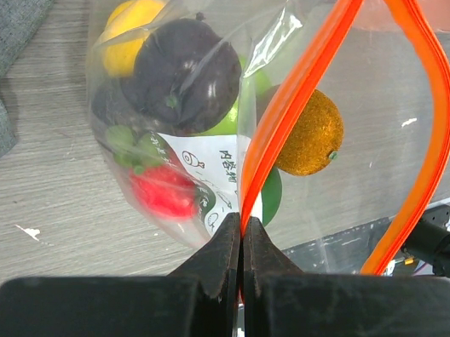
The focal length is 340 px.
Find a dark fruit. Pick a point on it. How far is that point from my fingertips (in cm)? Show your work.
Where the fingertips would meet: pixel (240, 220), depth ≈ 14.9 cm
Dark fruit: pixel (182, 85), depth ≈ 19.3 cm
Ahead = object depth − fingertip depth = 19.3 − 14.9 = 4.4 cm
Right of the fingertips ≈ -3.4 cm
Down from the fingertips ≈ -7.3 cm
Straight-line distance = √(ahead² + right² + down²) = √(4.4² + (-3.4)² + (-7.3)²) = 9.2 cm
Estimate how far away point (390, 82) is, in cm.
45.4
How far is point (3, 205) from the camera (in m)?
0.282
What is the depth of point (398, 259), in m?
0.583
